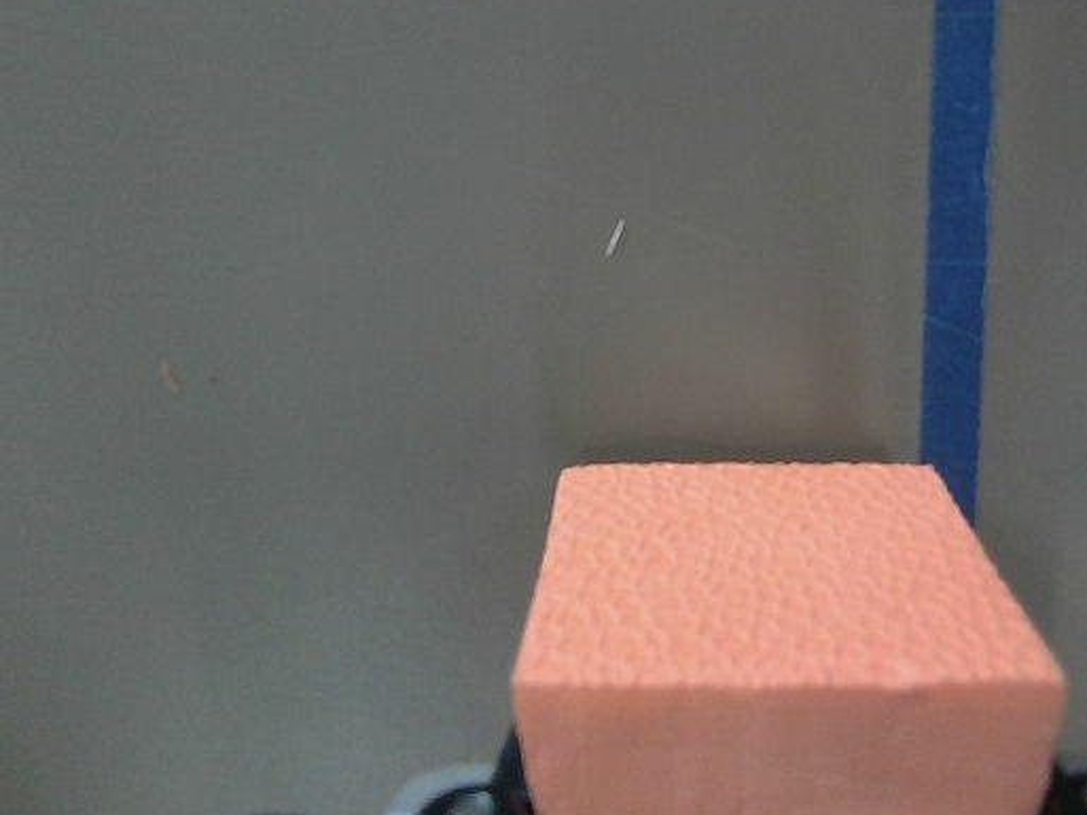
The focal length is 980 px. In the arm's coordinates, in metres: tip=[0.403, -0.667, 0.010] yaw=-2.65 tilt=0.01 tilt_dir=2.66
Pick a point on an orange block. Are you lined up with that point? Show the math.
Orange block: at (778, 659)
Going straight down, the gripper lands at: (750, 671)
Offset right in the picture ≈ 0.001 m
Offset up in the picture ≈ 0.027 m
Picture right, in the arm's axes = (cos(yaw), sin(yaw)) = (cos(-2.65), sin(-2.65)) = (-0.882, -0.472)
Picture up, in the arm's axes = (-sin(yaw), cos(yaw)) = (0.472, -0.882)
Move = offset right × picture right + offset up × picture up = 0.001 × (-0.882, -0.472) + 0.027 × (0.472, -0.882) = (0.012, -0.024) m
New position = tip + move = (0.403, -0.667) + (0.012, -0.024) = (0.415, -0.691) m
Distance to move = √(0.012² + (-0.024)²) = 0.027 m
Lined up (within 0.02 m)? 0.027 ≥ 0.02, so no
